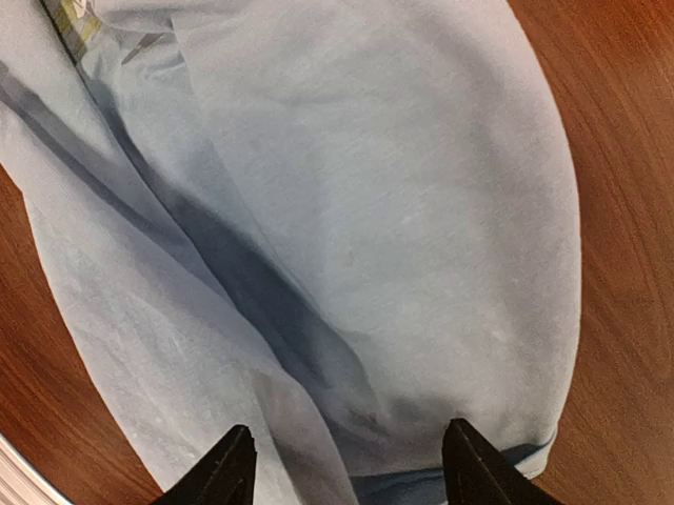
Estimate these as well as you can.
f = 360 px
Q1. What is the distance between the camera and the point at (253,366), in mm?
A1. 99 mm

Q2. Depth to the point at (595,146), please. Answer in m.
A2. 0.113 m

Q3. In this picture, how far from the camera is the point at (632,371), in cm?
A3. 13.1 cm

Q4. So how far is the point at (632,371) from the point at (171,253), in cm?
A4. 20.8 cm

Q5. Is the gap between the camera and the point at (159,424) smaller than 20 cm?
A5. yes

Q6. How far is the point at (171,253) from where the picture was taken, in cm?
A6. 9.7 cm

